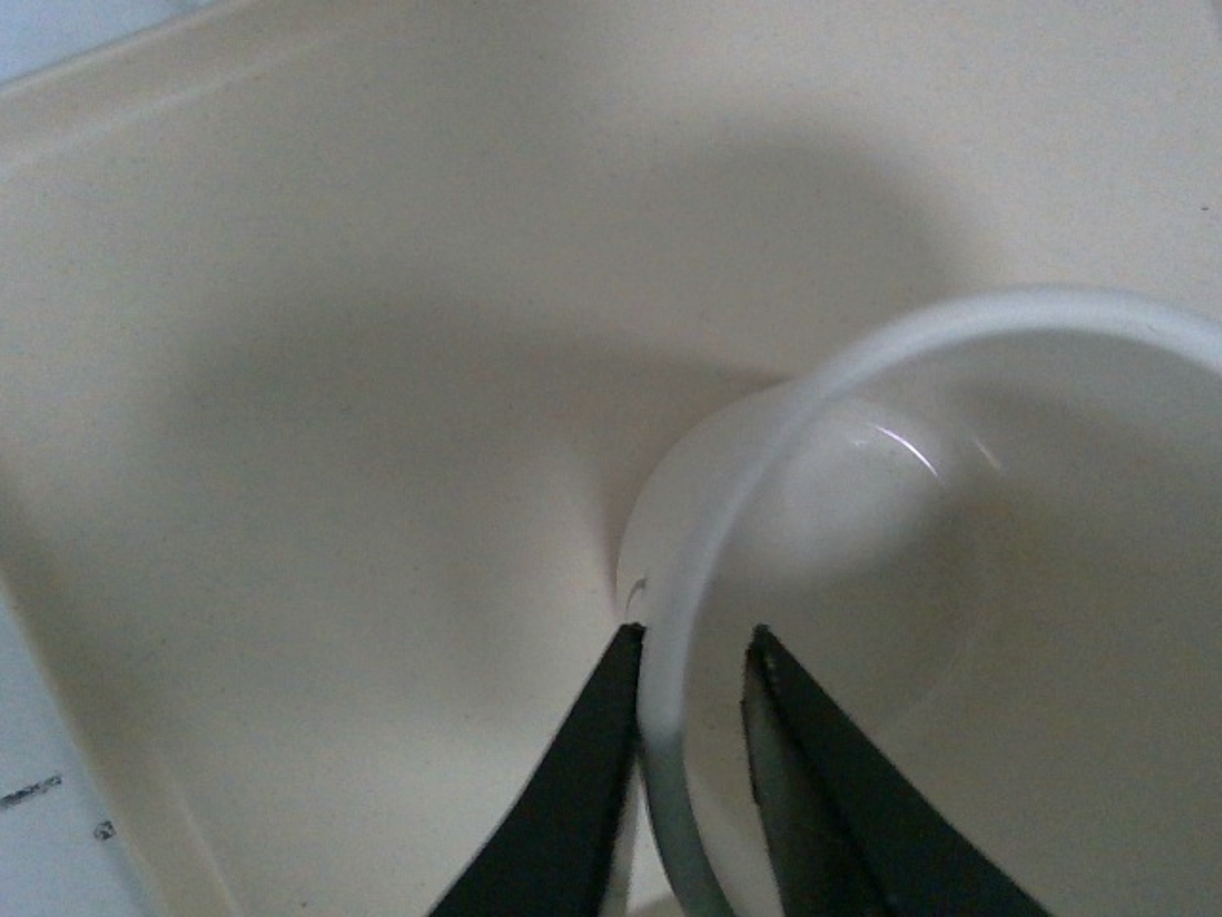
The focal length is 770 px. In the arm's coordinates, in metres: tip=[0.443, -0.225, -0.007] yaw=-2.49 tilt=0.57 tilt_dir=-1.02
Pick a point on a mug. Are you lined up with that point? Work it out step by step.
Mug: pixel (917, 575)
Spot straight below the gripper: (677, 630)
Offset right in the picture: about 0.062 m
Offset up in the picture: about 0.003 m
Picture right, in the arm's axes = (cos(yaw), sin(yaw)) = (cos(-2.49), sin(-2.49)) = (-0.795, -0.606)
Picture up, in the arm's axes = (-sin(yaw), cos(yaw)) = (0.606, -0.795)
Move = offset right * picture right + offset up * picture up = 0.062 * (-0.795, -0.606) + 0.003 * (0.606, -0.795) = (-0.047, -0.040) m
New position = tip + move = (0.443, -0.225) + (-0.047, -0.040) = (0.396, -0.265) m
Length of the move = sqrt((-0.047)^2 + (-0.040)^2) = 0.062 m
Lined up (within 0.02 m)? 0.062 >= 0.02, so no
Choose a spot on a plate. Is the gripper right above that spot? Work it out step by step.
Plate: pixel (327, 383)
Spot straight below the gripper: (677, 630)
Offset right in the picture: about -0.064 m
Offset up in the picture: about 0.040 m
Picture right, in the arm's axes = (cos(yaw), sin(yaw)) = (cos(-2.49), sin(-2.49)) = (-0.795, -0.606)
Picture up, in the arm's axes = (-sin(yaw), cos(yaw)) = (0.606, -0.795)
Move = offset right * picture right + offset up * picture up = -0.064 * (-0.795, -0.606) + 0.040 * (0.606, -0.795) = (0.075, 0.007) m
New position = tip + move = (0.443, -0.225) + (0.075, 0.007) = (0.518, -0.218) m
Length of the move = sqrt(0.075^2 + 0.007^2) = 0.075 m
Lined up (within 0.02 m)? 0.075 >= 0.02, so no
